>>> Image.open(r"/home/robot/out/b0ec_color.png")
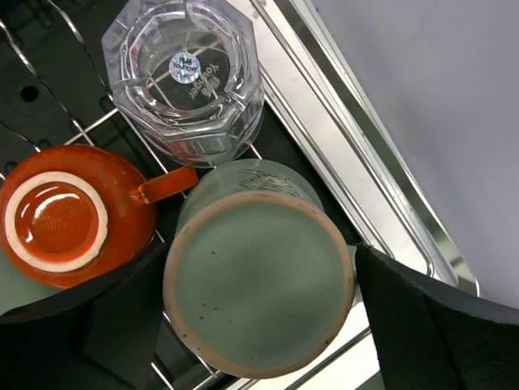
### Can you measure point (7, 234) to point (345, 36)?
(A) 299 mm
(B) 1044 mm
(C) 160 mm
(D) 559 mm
(A)

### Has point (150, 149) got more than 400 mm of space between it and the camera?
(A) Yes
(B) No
(B)

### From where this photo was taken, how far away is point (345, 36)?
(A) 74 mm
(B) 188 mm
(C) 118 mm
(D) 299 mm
(D)

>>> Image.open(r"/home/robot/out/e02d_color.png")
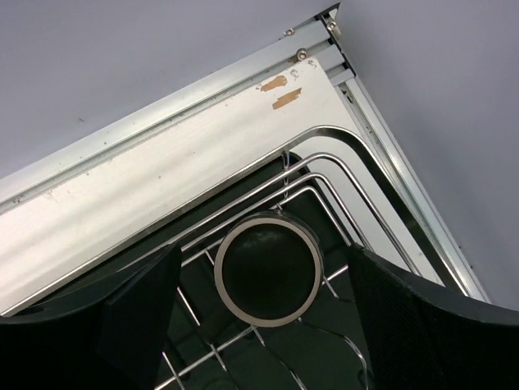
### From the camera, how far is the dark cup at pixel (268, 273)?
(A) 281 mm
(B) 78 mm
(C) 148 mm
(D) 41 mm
(C)

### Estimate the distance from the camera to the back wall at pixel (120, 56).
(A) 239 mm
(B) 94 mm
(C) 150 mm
(A)

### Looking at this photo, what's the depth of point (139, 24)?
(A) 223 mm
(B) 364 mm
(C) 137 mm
(A)

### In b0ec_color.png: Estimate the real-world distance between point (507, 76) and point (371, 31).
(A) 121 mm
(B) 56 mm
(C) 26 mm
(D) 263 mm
(A)

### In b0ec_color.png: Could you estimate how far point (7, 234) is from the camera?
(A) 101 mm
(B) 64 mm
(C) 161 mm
(C)

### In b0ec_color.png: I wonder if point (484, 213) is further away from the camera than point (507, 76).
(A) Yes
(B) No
(A)

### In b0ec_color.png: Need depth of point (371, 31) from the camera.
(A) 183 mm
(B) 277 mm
(B)

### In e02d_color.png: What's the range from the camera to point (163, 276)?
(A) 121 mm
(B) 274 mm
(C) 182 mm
(A)

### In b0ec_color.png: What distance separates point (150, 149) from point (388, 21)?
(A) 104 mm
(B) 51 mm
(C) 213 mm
(C)

